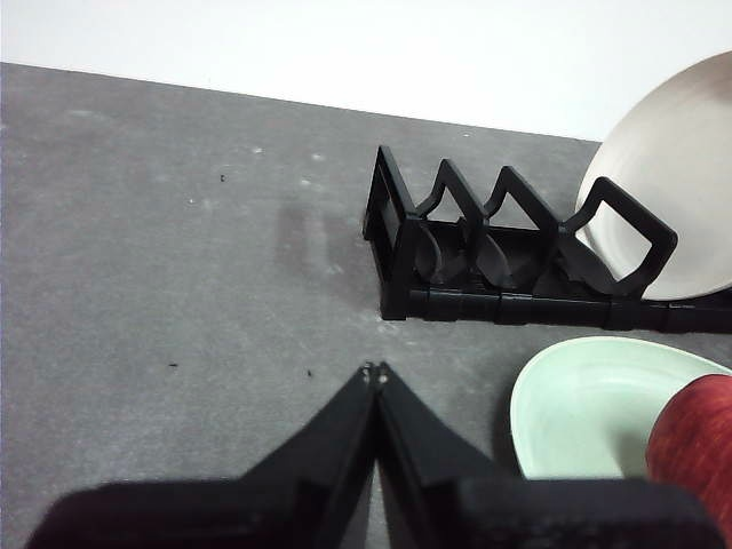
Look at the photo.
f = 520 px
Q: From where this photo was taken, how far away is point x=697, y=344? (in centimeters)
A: 39
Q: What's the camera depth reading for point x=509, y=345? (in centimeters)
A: 35
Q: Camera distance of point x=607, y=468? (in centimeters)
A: 27
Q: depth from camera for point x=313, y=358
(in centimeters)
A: 31
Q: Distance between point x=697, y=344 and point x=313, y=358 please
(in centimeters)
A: 29
